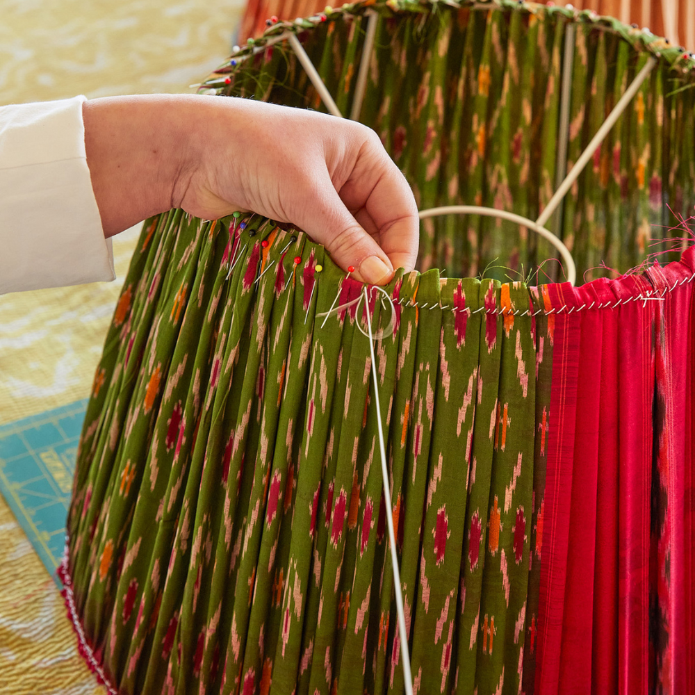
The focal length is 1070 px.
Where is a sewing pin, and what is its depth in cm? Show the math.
Pixel: (338, 295)
Endpoints: (322, 327), (352, 265)
Size in the image = sqrt((352 - 322)^2 + (327 - 265)^2) = 69 px
Physical size: about 2.9 cm
Distance from the camera = focal length * physical size / size in the image = 1070 * 2.9 / 69 = 45.0 cm
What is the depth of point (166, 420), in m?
0.494
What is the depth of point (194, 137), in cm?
45.1
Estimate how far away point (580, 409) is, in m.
0.445
